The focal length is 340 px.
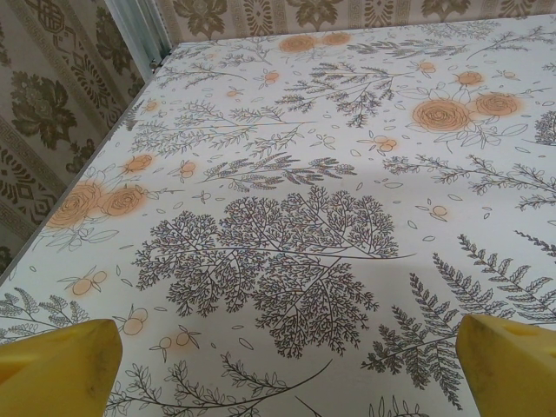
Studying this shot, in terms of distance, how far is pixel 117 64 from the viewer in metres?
0.410

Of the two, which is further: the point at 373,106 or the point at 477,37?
the point at 477,37

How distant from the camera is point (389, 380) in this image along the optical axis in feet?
0.476

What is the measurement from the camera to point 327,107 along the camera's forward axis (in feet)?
0.914

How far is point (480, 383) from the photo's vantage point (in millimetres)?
83

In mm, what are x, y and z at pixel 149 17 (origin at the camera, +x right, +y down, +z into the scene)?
(-165, -240, 421)

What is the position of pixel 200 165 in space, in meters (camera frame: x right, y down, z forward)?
(-0.061, -0.033, 0.255)

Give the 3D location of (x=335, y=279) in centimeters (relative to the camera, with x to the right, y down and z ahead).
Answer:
(2.9, 3.7, 18.0)

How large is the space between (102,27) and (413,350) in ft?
1.460

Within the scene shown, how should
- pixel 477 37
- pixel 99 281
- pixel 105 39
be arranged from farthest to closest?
pixel 105 39 → pixel 477 37 → pixel 99 281

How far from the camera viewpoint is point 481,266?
17.2 centimetres

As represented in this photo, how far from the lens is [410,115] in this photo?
256 mm

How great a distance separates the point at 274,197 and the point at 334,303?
0.082 meters

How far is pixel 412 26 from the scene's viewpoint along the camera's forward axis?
34.6 cm

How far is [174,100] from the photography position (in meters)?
0.323

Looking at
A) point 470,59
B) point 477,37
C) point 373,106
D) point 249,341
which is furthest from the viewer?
point 477,37

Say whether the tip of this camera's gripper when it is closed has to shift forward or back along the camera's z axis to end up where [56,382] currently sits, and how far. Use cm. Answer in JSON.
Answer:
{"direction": "back", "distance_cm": 2.4}

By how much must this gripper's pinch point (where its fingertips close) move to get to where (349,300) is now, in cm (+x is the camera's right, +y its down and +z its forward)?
(3.3, 1.2, 7.7)

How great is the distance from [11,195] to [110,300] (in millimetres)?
179

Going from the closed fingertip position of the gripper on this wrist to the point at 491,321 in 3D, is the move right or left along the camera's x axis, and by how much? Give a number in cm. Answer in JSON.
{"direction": "right", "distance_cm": 5.0}

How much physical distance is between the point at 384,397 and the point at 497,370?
78 mm

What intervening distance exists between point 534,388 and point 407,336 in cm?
9.4

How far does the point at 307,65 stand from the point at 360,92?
0.071m

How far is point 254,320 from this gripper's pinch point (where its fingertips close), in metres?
0.083

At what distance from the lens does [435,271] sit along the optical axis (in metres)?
0.174

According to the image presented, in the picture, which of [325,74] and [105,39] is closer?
[325,74]

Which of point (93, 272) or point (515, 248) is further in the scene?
point (93, 272)
